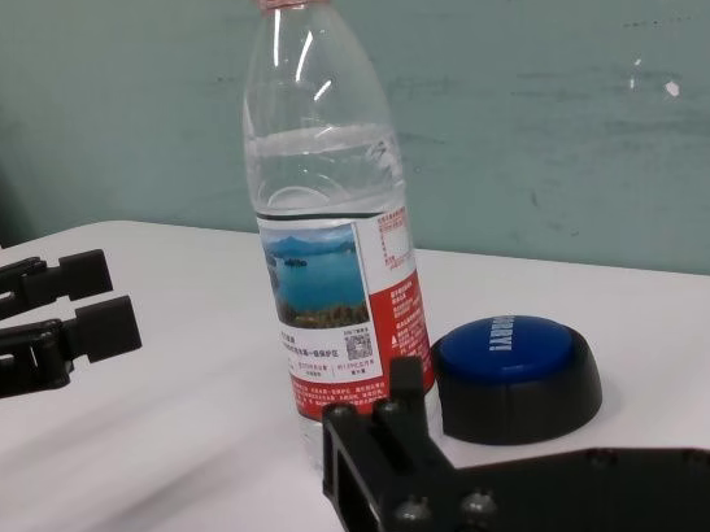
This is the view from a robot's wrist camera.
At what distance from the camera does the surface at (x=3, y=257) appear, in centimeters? 89.3
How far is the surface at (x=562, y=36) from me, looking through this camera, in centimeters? 53.6
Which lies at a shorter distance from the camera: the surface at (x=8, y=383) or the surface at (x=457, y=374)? surface at (x=8, y=383)
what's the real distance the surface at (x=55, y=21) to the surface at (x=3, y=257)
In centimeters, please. 28.9
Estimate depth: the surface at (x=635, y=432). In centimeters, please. 35.6
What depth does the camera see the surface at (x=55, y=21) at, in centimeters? 95.2
